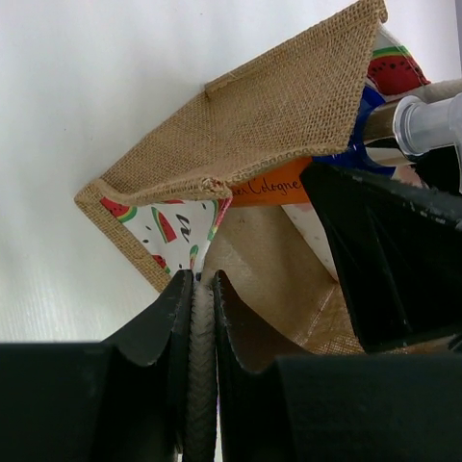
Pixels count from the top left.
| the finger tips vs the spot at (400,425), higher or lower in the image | Higher. |
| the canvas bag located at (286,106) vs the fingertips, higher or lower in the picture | Higher. |
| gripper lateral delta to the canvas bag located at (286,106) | Right by 4.0 cm. |
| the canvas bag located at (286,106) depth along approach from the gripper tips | 7.7 cm. |
